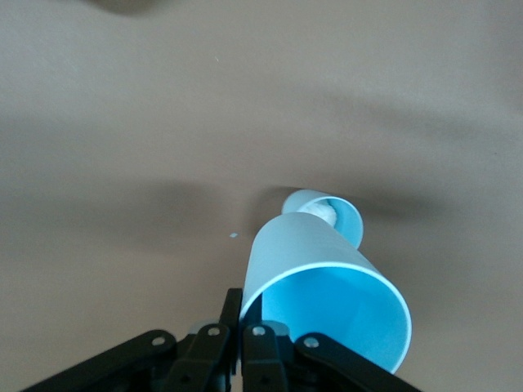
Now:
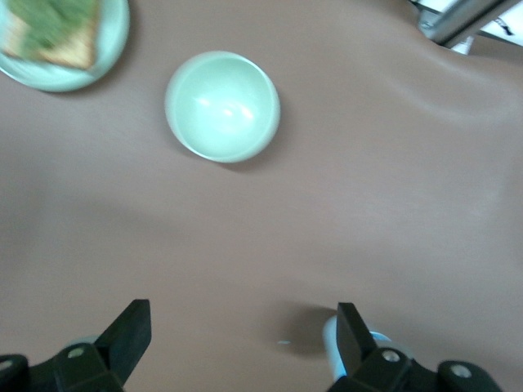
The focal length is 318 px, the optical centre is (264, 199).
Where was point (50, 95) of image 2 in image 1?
out of view
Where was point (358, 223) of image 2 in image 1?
[303, 71]
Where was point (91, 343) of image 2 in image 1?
on the gripper
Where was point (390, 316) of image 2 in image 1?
[355, 186]
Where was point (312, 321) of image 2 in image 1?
[263, 205]
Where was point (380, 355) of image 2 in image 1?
on the gripper
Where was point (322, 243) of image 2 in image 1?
[260, 105]
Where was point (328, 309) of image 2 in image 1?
[280, 189]
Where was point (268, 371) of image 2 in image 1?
[220, 272]
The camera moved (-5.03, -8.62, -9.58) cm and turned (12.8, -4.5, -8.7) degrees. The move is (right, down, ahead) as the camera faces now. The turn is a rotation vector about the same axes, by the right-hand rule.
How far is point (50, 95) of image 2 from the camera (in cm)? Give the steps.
In image 1: out of view, so can't triangulate
Depth by eye ≈ 43.9 cm
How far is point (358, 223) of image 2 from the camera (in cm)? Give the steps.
In image 1: (303, 71)
Lens distortion: small
With the camera's turn undone = (303, 71) rotated by (-12.8, 4.5, 8.7) degrees = (339, 155)
Disparity in y = 155 - 223 = -68 px
Pixels from centre = 155 - 199 = -44 px
Depth = (focal length * move down - pixels from centre * move ahead) / disparity = (318 * (-8.62) - (-44) * (-9.58)) / (-68) = (-2741.16 - 421.52) / (-68) = -3162.68 / (-68) = 46.5 cm
